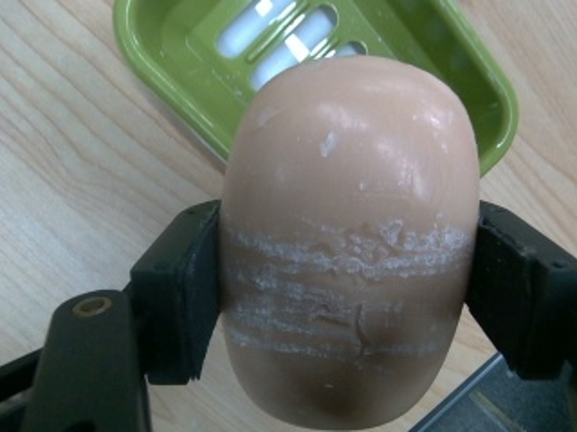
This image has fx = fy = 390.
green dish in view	Yes.
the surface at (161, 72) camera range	12 centimetres.
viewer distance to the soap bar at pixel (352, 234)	7 centimetres.
